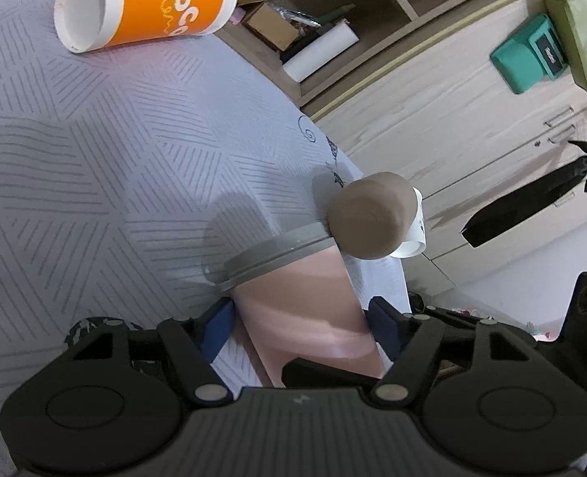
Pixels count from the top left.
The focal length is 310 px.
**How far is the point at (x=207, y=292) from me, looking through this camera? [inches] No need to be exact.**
6 in

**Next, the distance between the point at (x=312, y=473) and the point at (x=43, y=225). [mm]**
134 mm

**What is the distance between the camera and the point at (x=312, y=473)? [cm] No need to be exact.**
4 cm

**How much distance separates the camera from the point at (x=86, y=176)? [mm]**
126 mm

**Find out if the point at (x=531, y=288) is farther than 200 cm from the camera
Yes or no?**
No

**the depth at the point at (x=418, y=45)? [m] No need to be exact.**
0.47 m

